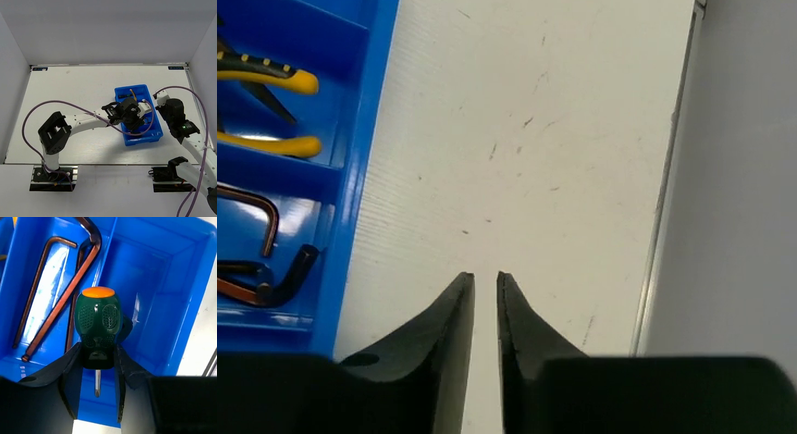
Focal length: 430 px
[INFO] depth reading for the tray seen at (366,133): 0.206m
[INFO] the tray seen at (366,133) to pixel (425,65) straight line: 0.132m
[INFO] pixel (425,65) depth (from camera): 0.317m
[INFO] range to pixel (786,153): 0.403m
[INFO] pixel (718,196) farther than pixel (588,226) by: 0.067m
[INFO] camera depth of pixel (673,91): 0.461m
